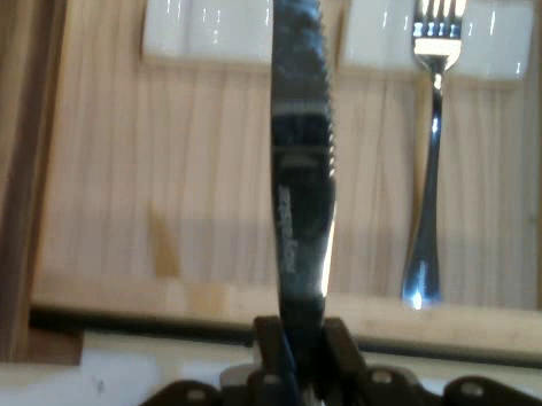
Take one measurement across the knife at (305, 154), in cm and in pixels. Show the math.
Real size ≈ 1.4 cm
Endpoints: (271, 156), (333, 154)
Size in the image = √((333 - 271)² + (156 - 154)²) = 62 px
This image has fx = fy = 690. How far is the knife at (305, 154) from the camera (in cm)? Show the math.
Depth = focal length · real size / size in the image = 690 · 1.4 / 62 = 15.6 cm
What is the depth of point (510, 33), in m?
0.41
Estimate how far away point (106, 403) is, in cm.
42.1
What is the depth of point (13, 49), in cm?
32.1
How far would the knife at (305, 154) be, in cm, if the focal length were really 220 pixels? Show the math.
Depth = focal length · real size / size in the image = 220 · 1.4 / 62 = 5.0 cm
